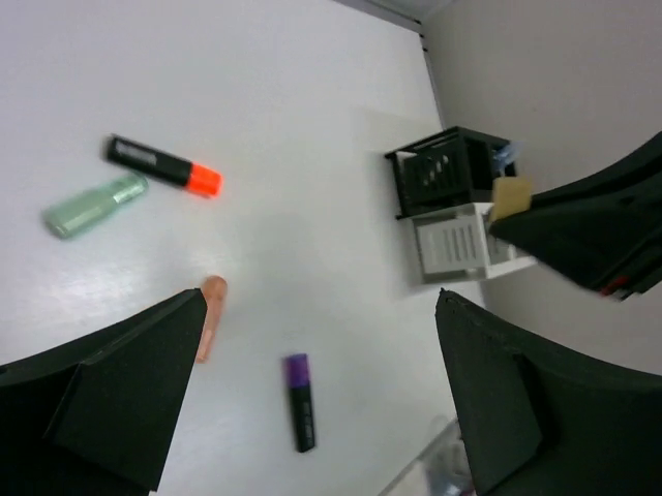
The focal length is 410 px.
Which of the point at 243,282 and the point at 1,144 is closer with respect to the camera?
the point at 1,144

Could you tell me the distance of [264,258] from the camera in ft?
1.495

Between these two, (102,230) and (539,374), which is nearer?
(539,374)

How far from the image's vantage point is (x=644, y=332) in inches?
28.24

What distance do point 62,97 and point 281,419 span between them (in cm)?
37.0

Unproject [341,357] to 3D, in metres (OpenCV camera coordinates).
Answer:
(0.009, 0.138, 0.513)

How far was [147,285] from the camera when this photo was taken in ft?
1.188

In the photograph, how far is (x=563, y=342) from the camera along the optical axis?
81.6 cm

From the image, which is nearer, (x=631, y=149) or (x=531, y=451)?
(x=531, y=451)

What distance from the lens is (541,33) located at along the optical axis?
0.730m

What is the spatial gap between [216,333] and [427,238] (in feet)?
1.172

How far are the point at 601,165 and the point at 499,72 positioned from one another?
10.35 inches

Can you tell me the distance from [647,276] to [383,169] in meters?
0.423

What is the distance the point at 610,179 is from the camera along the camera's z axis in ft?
0.891

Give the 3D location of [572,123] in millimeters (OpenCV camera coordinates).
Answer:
(430, -226, 726)

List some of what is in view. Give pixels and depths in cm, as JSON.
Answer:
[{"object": "black organiser", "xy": [445, 171], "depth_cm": 58.1}]

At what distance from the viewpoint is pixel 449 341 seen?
132mm

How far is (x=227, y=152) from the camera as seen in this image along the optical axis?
444 mm
